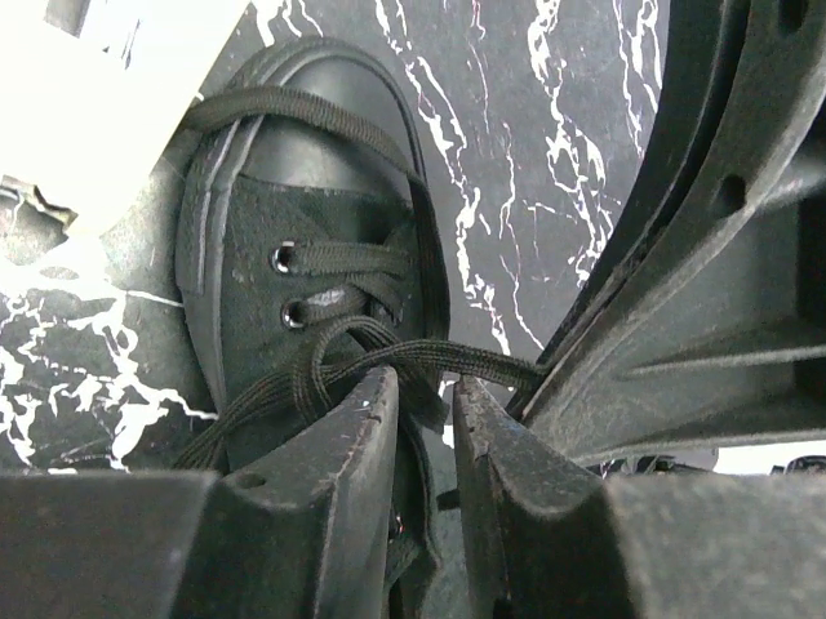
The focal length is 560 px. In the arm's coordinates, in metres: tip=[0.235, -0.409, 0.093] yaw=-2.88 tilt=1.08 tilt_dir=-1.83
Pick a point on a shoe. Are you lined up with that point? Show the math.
Shoe: pixel (310, 267)
Spot straight below the gripper: (285, 362)
Offset right in the image ≈ -0.019 m (as if seen from straight overhead; perspective puts the point's pixel right of the landing spot)
Offset up in the image ≈ 0.031 m
Image right, in the arm's axes = (cos(yaw), sin(yaw)) = (cos(-2.88), sin(-2.88)) = (-0.966, -0.259)
Image up, in the arm's axes = (-sin(yaw), cos(yaw)) = (0.259, -0.966)
Move = offset right × image right + offset up × image up = -0.019 × (-0.966, -0.259) + 0.031 × (0.259, -0.966) = (0.026, -0.025) m
Target = tip + move = (0.235, -0.409) + (0.026, -0.025) = (0.261, -0.434) m
Distance to move = √(0.026² + (-0.025)²) = 0.036 m
Lined up (within 0.02 m)? 0.036 ≥ 0.02, so no
